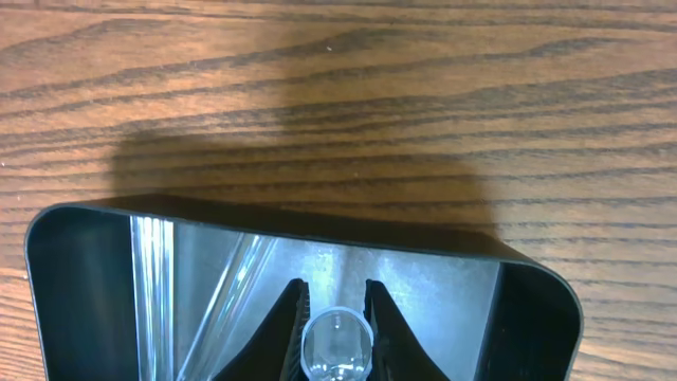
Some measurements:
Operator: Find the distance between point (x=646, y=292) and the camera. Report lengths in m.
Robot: around 0.141 m
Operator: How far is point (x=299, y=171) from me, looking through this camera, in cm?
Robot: around 14.8 cm
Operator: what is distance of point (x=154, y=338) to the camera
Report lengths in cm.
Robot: around 17.0 cm
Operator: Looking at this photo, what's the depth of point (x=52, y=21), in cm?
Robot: around 14.8 cm
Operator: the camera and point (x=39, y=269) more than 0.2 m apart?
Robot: no
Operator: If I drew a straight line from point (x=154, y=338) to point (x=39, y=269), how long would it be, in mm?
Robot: around 66 mm
